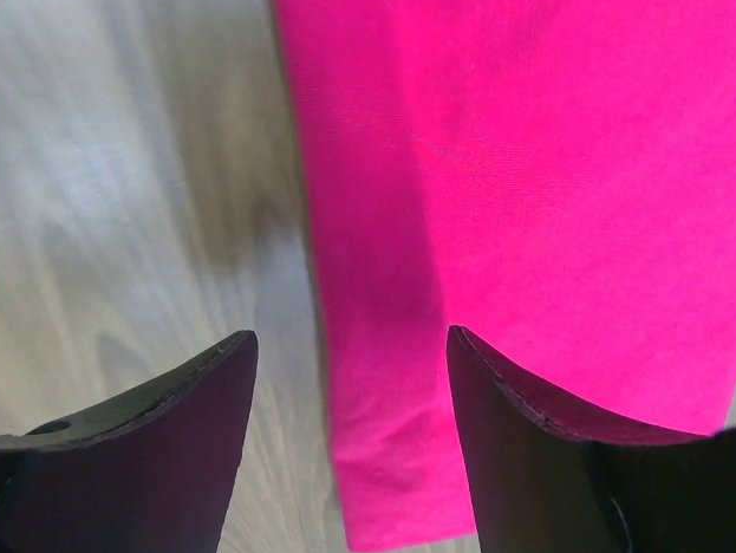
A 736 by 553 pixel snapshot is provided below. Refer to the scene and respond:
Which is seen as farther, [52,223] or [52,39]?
[52,223]

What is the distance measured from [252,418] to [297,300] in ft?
0.205

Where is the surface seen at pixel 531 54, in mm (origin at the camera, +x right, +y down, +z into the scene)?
(49, -67, 140)

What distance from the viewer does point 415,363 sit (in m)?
0.196

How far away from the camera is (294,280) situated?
0.179 meters

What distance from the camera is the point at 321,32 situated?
12.8 centimetres

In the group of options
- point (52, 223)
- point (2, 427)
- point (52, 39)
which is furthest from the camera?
point (2, 427)

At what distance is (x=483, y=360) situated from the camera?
11.0cm

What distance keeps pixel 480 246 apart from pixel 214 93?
104 mm

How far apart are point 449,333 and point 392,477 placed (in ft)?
0.296

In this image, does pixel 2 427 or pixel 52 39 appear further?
pixel 2 427

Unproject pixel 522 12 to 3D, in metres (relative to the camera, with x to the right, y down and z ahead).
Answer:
(0.044, -0.076, 0.133)

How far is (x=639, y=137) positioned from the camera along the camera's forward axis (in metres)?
0.163

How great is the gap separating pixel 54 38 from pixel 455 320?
16.0cm

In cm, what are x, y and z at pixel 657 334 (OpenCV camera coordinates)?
(13.3, 2.7, 21.3)

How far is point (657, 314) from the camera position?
207 millimetres

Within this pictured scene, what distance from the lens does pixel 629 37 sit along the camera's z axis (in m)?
0.144

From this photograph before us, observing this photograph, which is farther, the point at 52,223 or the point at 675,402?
the point at 675,402

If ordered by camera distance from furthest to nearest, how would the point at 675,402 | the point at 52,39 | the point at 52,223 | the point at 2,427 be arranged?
the point at 675,402
the point at 2,427
the point at 52,223
the point at 52,39

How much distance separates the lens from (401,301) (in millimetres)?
179

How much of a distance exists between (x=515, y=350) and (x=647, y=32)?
0.413 ft

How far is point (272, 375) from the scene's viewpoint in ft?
0.647

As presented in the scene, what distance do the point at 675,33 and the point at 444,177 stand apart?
85 mm
